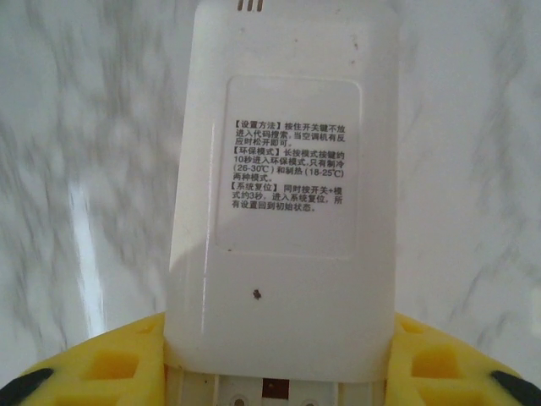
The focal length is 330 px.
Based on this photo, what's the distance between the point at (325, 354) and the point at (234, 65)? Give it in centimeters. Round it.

approx. 7 cm

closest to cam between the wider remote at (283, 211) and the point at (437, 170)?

the wider remote at (283, 211)

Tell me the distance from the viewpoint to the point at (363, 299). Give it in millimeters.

approx. 73 mm

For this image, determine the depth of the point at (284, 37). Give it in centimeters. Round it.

approx. 8 cm

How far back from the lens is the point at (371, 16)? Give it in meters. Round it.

approx. 0.08 m

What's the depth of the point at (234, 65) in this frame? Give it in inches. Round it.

approx. 3 in

